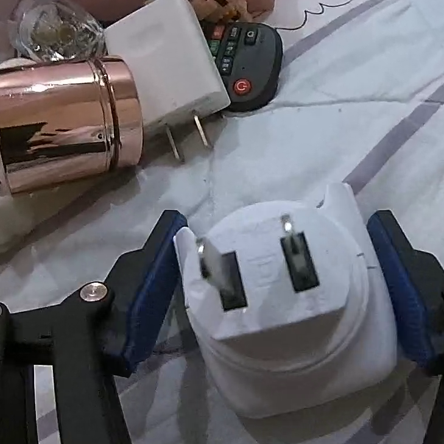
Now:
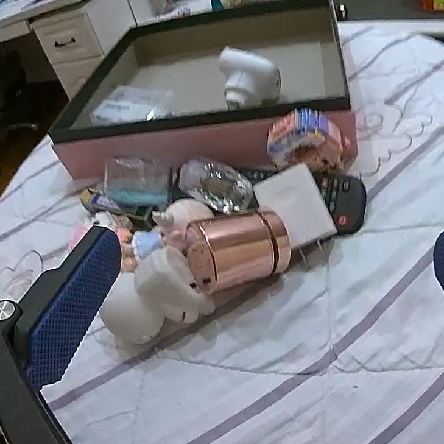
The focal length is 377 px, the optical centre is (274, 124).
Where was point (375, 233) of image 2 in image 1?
[295, 108]
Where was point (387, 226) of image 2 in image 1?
[316, 98]
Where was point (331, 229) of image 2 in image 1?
[218, 95]
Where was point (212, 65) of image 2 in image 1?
out of view
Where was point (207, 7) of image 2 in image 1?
out of view
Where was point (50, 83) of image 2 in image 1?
out of view
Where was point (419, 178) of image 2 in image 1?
[367, 38]
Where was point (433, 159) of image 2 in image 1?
[387, 17]
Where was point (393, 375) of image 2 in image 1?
hidden
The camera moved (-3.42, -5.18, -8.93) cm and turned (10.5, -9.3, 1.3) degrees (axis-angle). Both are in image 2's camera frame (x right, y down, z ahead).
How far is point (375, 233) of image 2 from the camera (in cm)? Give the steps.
Match in image 1: (295, 108)
Lens distortion: too large to triangulate
Depth ~ 23.6 cm
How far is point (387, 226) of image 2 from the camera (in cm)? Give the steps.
Match in image 1: (316, 98)
Lens distortion: too large to triangulate
Depth ~ 23.8 cm
